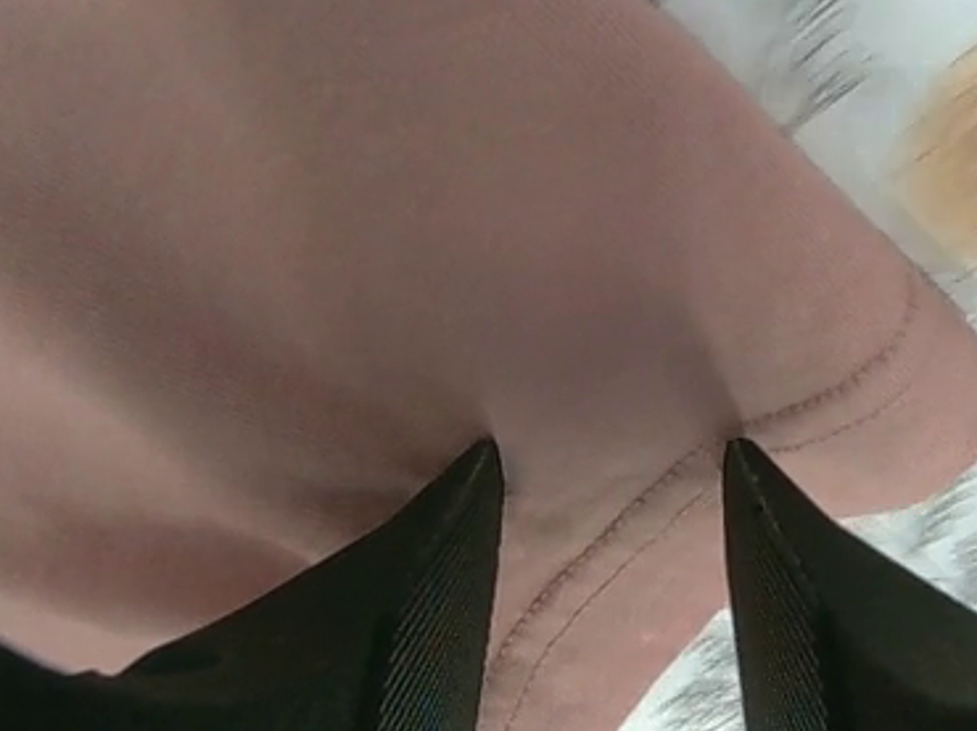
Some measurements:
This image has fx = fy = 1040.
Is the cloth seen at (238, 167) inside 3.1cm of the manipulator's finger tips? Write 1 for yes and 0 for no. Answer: 0
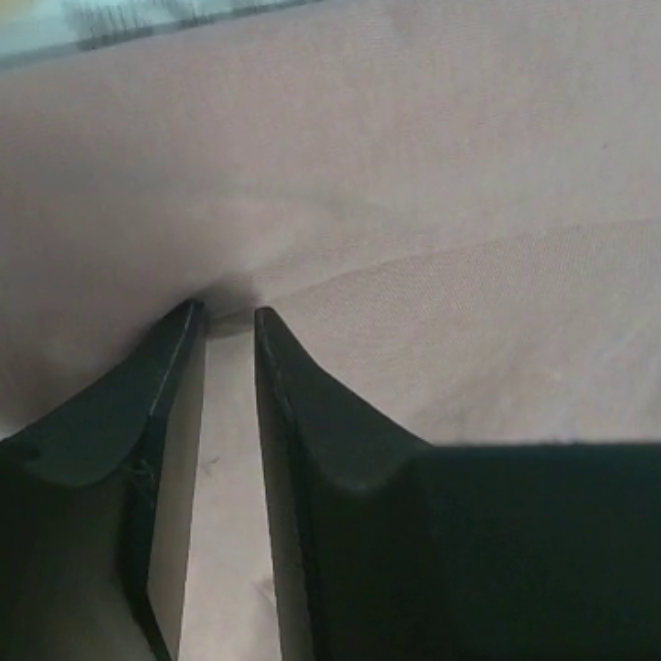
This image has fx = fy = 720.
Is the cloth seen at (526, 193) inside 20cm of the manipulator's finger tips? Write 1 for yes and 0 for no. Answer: 1
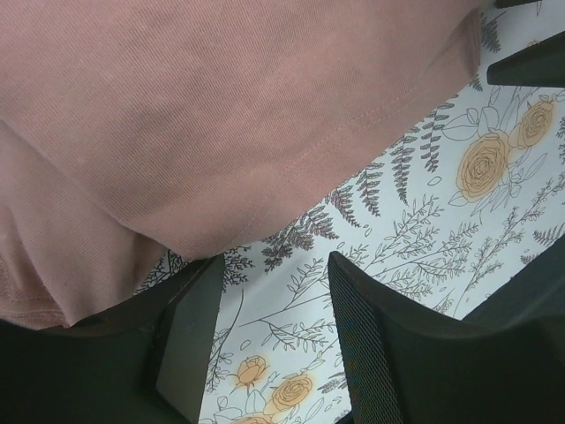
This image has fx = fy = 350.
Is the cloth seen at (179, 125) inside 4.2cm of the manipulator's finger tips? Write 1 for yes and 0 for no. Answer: 0
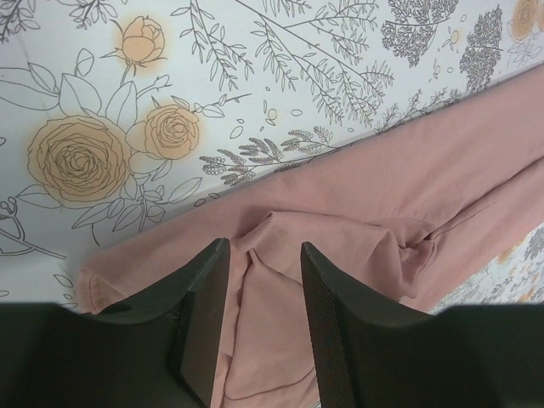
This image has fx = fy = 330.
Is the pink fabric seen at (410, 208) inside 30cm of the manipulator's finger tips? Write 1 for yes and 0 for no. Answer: 1
